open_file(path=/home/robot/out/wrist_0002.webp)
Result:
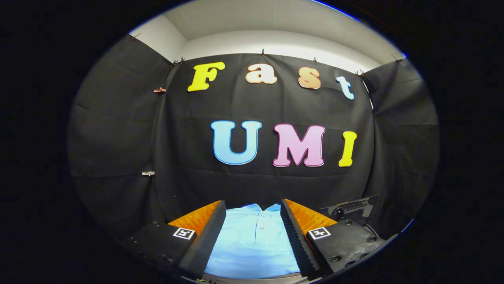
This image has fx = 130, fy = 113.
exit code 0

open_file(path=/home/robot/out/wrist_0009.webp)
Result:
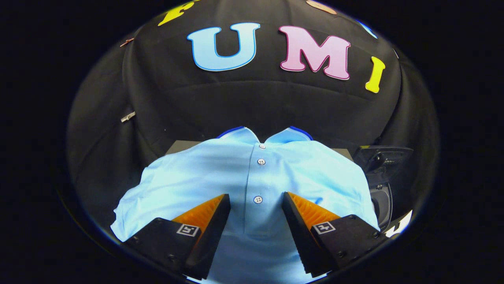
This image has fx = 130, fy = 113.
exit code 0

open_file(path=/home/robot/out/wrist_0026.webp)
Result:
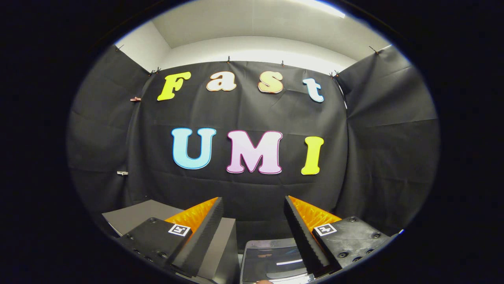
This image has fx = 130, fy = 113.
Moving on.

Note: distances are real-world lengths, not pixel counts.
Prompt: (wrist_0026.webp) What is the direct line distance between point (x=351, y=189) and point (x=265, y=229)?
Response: 75.7cm.

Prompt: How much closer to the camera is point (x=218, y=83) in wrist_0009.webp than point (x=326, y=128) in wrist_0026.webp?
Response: 28.0cm.

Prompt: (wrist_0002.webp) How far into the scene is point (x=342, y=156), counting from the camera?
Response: 84.3cm.

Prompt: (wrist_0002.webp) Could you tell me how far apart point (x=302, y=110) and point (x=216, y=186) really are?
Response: 87.5cm.

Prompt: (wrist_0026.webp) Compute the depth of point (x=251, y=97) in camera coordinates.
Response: 81.3cm.

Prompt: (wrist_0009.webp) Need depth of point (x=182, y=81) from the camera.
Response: 53.3cm.

